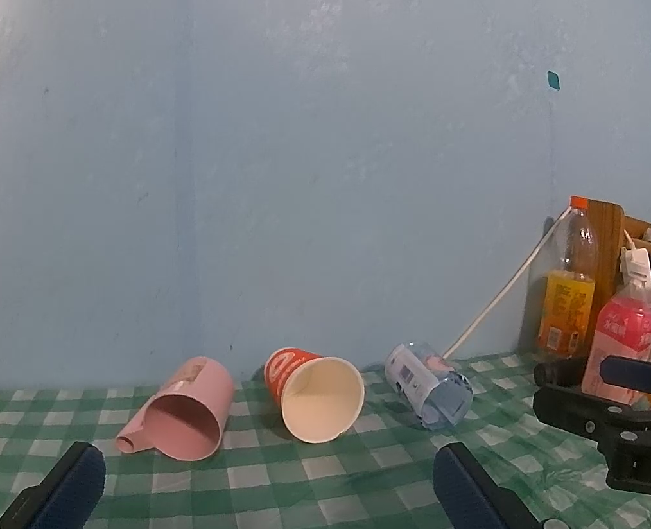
Could you figure out which of the point at (378, 443) and the point at (192, 228) is farther away? -> the point at (192, 228)
Would the point at (92, 384) be more than 70 centimetres from the camera in this shot? Answer yes or no. -> no
How far into the scene is the point at (274, 296), counting from the camera? -> 48.0 centimetres
For this image, determine the depth of the point at (0, 354). -> 37.9 centimetres
How much farther off is the point at (244, 223) than the point at (69, 490)? -> 38.6 centimetres
What is the Euclidean distance between the point at (378, 443) and the point at (92, 384)? -> 36.3 centimetres
